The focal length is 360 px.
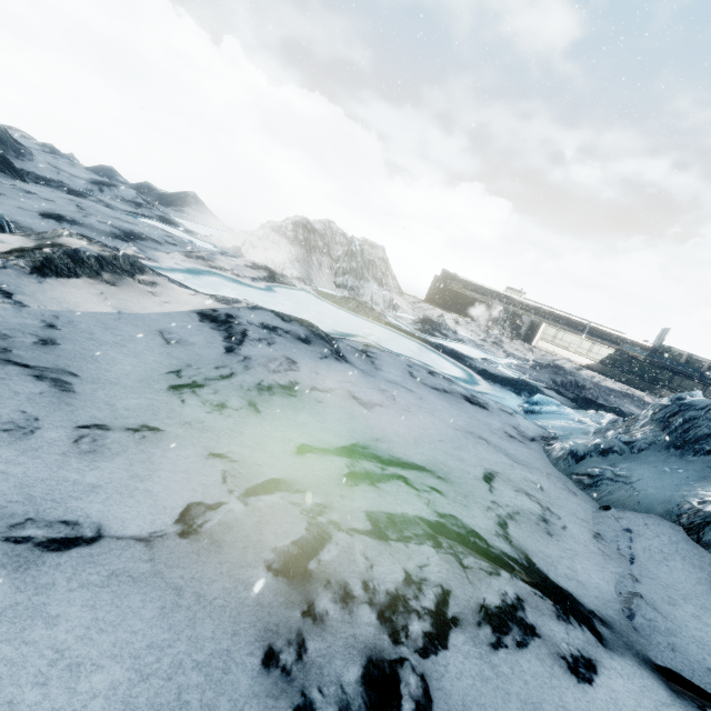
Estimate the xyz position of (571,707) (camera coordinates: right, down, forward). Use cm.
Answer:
(203, 330, 333)

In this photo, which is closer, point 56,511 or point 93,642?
point 93,642

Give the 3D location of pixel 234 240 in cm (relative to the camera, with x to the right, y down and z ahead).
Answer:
(-1109, -1058, 3272)

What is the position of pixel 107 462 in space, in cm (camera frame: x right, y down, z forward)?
(-304, 131, 435)

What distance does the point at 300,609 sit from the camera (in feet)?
11.0

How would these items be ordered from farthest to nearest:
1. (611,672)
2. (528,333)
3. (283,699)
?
(528,333), (611,672), (283,699)

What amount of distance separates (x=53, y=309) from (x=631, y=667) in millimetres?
11430

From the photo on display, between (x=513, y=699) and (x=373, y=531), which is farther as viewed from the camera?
(x=373, y=531)

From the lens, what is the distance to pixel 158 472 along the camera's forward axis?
4.49m

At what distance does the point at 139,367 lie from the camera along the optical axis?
7.17m

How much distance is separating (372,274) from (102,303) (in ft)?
101

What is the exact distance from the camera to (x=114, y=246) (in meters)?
16.6

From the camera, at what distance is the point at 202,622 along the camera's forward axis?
3080mm

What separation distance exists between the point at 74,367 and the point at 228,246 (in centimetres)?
2879

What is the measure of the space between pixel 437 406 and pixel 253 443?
7098mm

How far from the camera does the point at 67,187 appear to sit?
29.8 m

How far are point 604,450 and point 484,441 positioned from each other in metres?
3.25

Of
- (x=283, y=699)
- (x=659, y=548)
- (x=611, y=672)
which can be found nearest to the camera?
(x=283, y=699)

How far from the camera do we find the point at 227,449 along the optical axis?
18.0ft

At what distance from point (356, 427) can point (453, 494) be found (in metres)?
2.58

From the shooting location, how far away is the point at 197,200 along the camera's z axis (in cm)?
5562

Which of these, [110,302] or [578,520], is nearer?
[578,520]

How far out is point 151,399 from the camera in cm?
611
